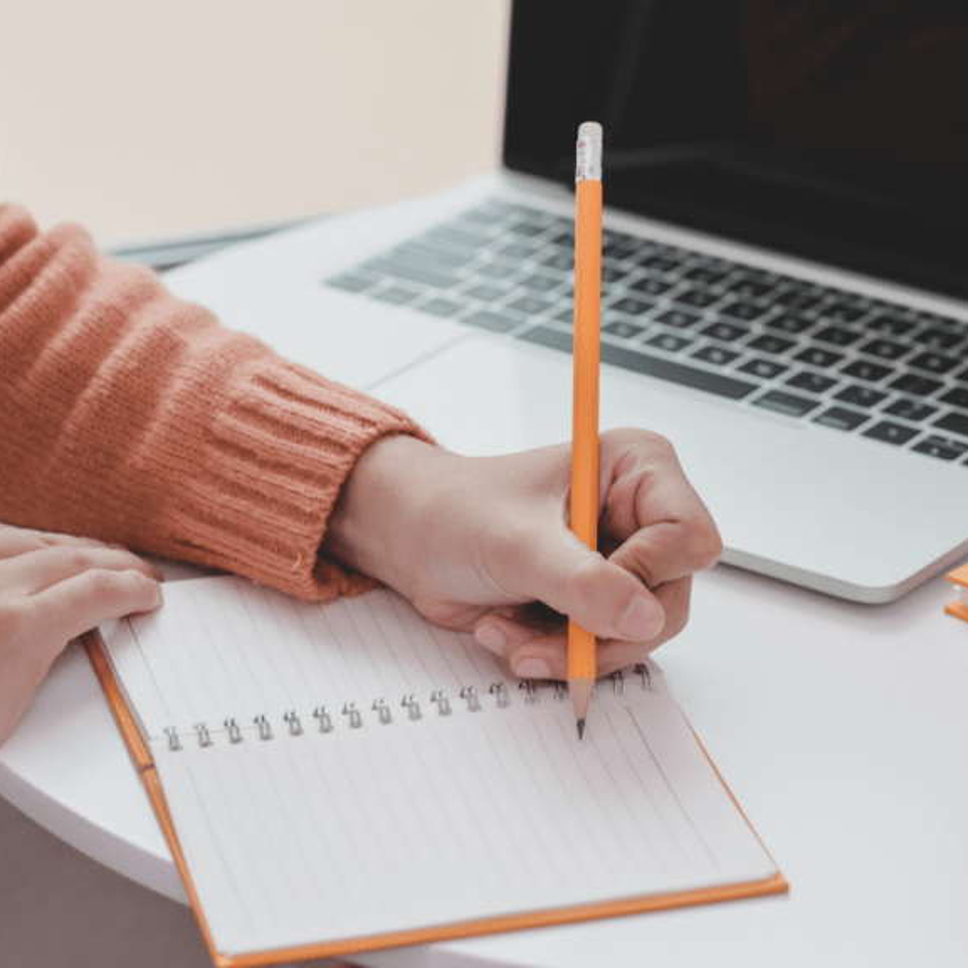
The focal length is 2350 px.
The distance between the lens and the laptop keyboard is 876 millimetres.
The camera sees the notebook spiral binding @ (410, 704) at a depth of 648 millimetres.
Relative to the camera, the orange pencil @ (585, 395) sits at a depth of 654 millimetres.
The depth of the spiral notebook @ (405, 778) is 623 millimetres.
